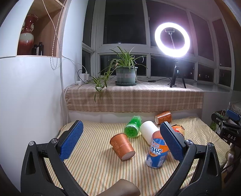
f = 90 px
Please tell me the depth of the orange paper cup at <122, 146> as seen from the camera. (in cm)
27.5 cm
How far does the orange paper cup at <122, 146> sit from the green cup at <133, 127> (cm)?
11.6 cm
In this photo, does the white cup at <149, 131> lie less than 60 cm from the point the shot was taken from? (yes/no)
yes
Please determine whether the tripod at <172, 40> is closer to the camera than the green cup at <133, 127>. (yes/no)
no
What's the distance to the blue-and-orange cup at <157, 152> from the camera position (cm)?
20.2 cm
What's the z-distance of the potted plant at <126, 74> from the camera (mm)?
557 mm
